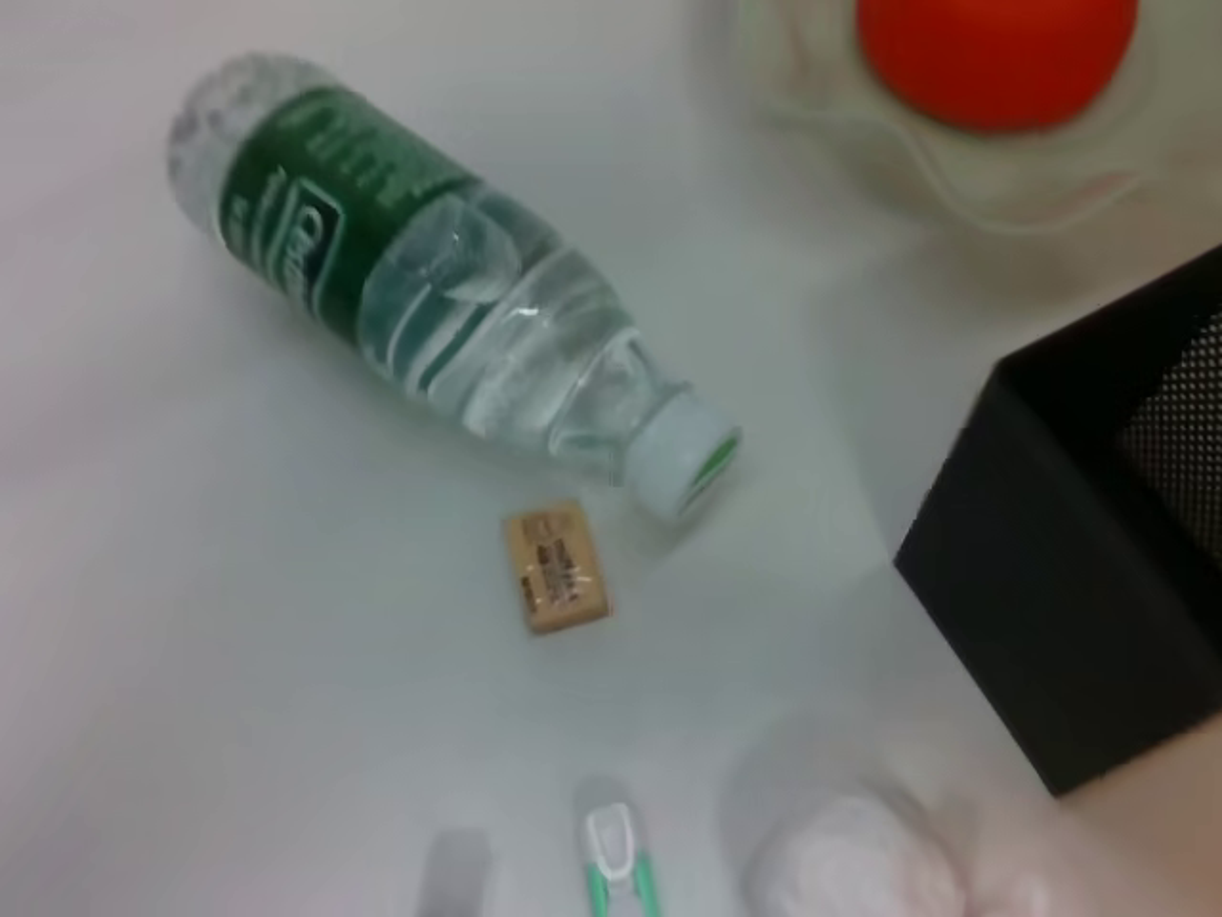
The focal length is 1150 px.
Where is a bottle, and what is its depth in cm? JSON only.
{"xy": [455, 291], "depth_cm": 29.2}
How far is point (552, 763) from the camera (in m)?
0.29
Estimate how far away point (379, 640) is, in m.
0.31
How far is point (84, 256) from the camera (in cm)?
36.5
